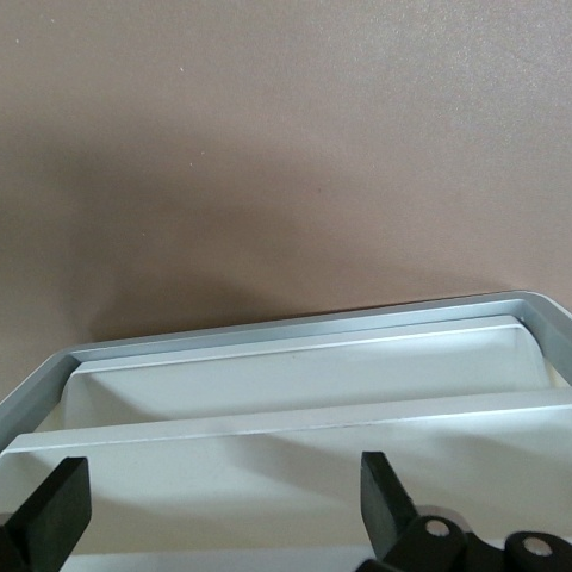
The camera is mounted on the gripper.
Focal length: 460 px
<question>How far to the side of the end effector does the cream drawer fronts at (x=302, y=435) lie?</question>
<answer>right by 2.8 cm</answer>
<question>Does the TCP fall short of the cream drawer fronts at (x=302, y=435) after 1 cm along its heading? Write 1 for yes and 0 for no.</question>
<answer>1</answer>
